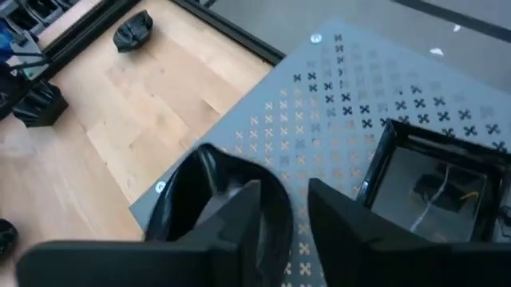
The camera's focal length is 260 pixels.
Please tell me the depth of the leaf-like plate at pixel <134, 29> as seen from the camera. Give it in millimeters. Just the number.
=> 500
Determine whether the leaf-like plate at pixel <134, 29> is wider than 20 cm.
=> Nope
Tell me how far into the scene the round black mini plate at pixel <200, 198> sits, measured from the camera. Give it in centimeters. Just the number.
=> 15.6
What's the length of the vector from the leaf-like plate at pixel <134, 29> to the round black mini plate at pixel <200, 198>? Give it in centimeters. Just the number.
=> 47.5
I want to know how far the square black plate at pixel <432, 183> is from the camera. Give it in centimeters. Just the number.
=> 12.8
